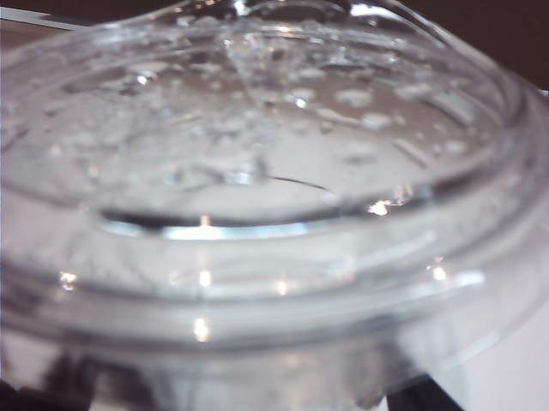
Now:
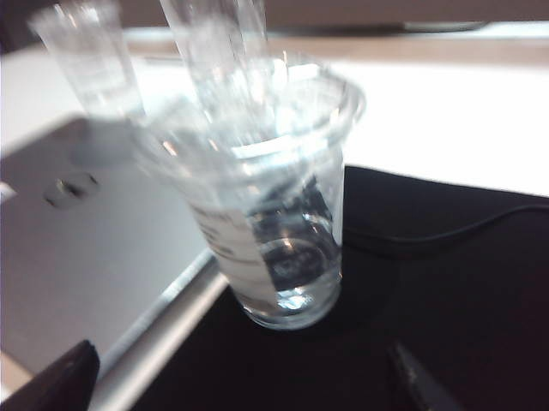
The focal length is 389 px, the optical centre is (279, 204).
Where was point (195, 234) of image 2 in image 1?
out of view
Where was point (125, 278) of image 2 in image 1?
out of view
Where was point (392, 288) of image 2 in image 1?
out of view
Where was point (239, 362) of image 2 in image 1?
out of view
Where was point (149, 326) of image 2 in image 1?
out of view
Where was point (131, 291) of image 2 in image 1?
out of view
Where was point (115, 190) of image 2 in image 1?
out of view
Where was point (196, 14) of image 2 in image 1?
out of view
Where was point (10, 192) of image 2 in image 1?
out of view
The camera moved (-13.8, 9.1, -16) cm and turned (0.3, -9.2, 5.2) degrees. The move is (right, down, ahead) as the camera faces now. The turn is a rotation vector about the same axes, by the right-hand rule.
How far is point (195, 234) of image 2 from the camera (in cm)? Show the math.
Match in image 1: out of view, so can't triangulate
Estimated depth ≈ 25.2 cm
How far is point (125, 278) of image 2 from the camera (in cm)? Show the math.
Match in image 1: out of view, so can't triangulate
Estimated depth ≈ 22.9 cm
